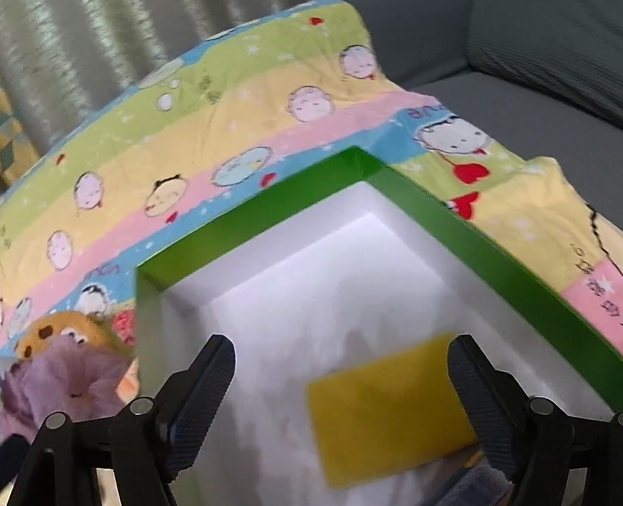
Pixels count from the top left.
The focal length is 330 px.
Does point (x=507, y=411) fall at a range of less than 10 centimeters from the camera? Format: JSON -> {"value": true}
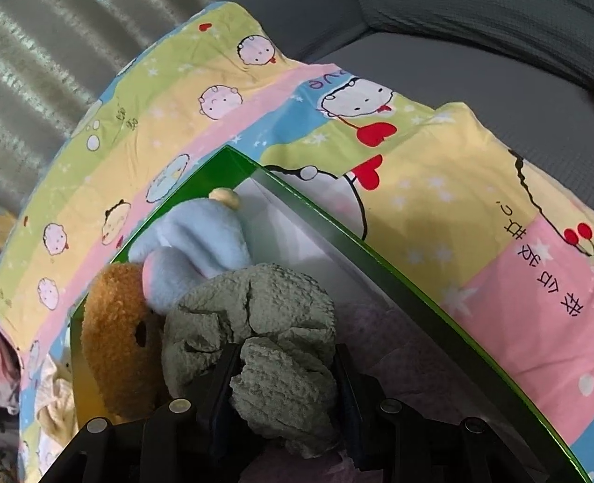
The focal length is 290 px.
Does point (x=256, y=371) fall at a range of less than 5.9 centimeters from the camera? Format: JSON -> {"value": false}
